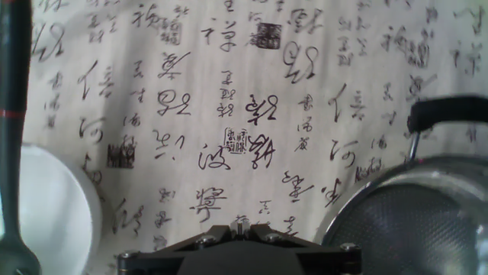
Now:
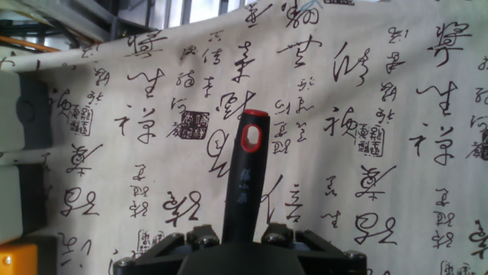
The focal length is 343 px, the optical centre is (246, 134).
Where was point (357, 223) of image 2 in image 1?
[159, 99]
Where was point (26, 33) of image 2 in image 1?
out of view
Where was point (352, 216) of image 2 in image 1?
[155, 93]
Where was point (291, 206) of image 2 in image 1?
[103, 85]
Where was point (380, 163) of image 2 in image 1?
[178, 50]
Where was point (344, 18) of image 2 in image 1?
out of view
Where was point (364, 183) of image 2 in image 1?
[165, 66]
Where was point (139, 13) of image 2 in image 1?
out of view
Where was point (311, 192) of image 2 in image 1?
[122, 74]
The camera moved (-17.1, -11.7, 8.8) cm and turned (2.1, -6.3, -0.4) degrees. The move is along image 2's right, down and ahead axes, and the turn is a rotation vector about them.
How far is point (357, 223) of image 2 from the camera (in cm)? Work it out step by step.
In image 1: (159, 99)
Lens distortion: small
With the camera's turn undone = (159, 99) rotated by (-2.1, 6.3, 0.4) degrees = (199, 112)
Disparity in x = 199 - 357 = -158 px
Pixels from centre = 199 - 246 = -47 px
Depth = (focal length * move right - pixels from centre * move ahead) / disparity = (343 * (-17.1) - (-47) * 8.8) / (-158) = (-5865.3 - (-413.6)) / (-158) = -5451.7 / (-158) = 34.5 cm
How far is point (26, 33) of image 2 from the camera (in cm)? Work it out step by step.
In image 1: out of view, so can't triangulate
Depth by eye ~ 38.5 cm
